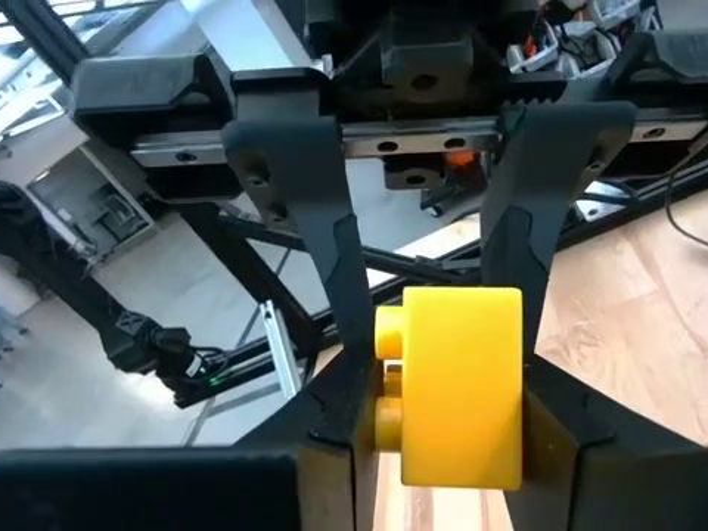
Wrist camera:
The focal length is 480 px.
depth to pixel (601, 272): 48 centimetres
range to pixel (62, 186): 493 centimetres
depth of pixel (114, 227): 515 centimetres
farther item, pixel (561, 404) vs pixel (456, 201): pixel (456, 201)
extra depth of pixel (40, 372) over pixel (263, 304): 436 centimetres
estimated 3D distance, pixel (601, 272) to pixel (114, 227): 544 centimetres
